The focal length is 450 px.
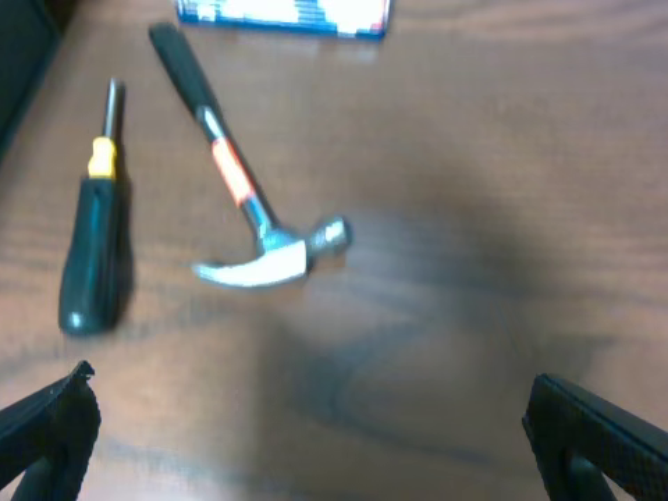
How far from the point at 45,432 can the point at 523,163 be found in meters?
0.225

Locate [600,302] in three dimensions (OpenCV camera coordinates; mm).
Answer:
(113, 22, 199)

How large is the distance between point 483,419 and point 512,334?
0.123ft

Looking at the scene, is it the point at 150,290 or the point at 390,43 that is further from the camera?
the point at 390,43

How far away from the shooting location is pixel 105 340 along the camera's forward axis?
0.184 m

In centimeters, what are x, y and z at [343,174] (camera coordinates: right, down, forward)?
(0.4, -3.8, 22.5)

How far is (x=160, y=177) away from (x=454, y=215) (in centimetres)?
14.5

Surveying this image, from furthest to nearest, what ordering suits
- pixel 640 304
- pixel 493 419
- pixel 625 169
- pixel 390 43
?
pixel 390 43, pixel 625 169, pixel 640 304, pixel 493 419

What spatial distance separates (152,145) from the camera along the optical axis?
0.757 ft

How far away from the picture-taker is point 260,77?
0.835ft

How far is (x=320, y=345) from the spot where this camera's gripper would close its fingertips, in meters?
0.092

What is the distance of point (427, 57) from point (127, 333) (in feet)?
0.716

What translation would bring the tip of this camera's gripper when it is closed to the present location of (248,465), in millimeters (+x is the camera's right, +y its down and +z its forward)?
(-26, 45, 71)

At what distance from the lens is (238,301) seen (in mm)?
194

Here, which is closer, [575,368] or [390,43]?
[575,368]

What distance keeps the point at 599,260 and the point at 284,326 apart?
14.3cm

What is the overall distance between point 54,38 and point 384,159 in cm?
21.7

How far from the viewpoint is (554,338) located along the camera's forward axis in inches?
7.50

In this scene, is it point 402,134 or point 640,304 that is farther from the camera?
point 402,134

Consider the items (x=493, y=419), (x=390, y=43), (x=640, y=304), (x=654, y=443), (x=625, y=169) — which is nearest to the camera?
(x=654, y=443)

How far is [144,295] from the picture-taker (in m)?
0.194

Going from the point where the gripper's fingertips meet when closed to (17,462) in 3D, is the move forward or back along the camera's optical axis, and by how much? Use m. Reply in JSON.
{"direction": "back", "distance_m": 0.026}

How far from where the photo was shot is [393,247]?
0.208 meters

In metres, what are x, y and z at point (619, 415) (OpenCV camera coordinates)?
(0.046, 0.027, 0.075)

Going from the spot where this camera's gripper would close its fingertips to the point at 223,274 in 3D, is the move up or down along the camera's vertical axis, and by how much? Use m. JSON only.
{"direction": "up", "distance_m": 0.024}

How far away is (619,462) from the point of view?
71mm

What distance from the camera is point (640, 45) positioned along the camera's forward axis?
0.892 ft
